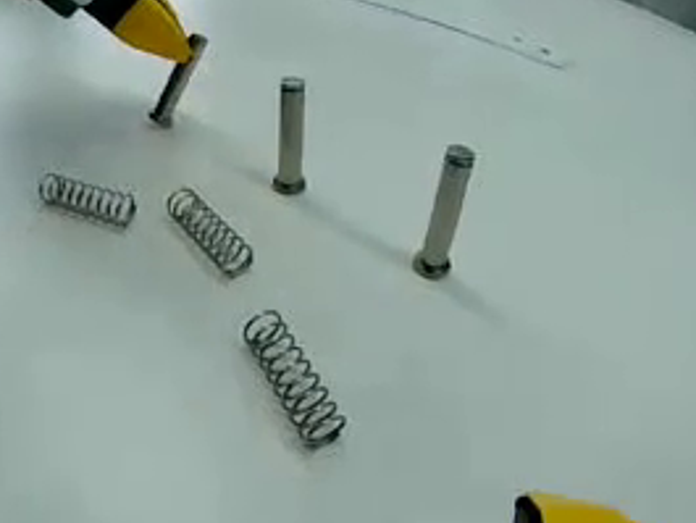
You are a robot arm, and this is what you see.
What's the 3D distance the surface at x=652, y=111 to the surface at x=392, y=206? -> I'd say 332 mm.
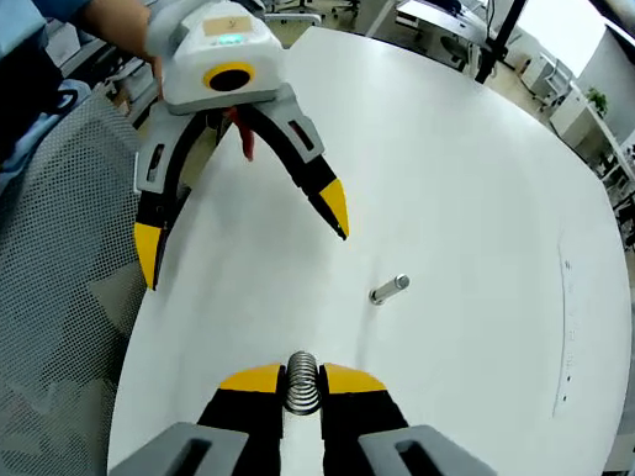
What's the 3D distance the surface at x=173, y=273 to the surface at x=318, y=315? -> I'd say 144 mm.
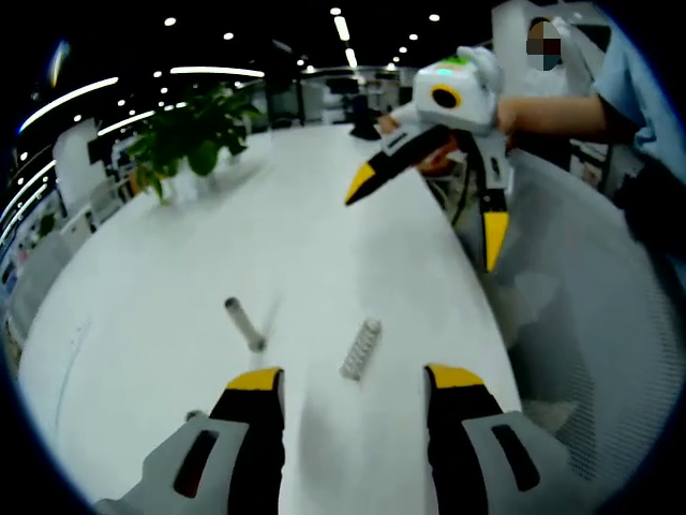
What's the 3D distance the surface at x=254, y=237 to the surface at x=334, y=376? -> I'd say 232 mm.
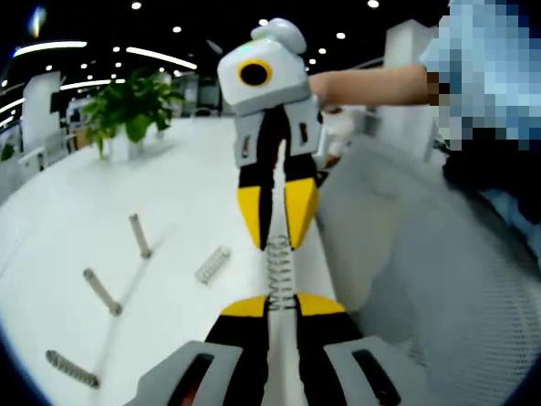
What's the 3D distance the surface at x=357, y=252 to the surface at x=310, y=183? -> I'd say 134 mm.
